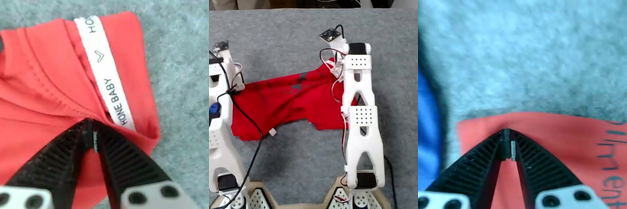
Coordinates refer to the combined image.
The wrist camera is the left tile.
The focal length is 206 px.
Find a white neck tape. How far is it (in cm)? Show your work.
Pixel: (107, 77)
Edge pixels: (86, 18), (125, 127)
Size in pixels = √((125 − 86)² + (127 − 18)²) = 116 px
Real size ≈ 6.3 cm
Depth = focal length × real size ÷ size in pixels = 206 × 6.3 ÷ 116 = 11.2 cm
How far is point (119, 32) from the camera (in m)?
0.106
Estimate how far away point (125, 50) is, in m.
0.108
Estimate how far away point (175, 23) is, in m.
0.110
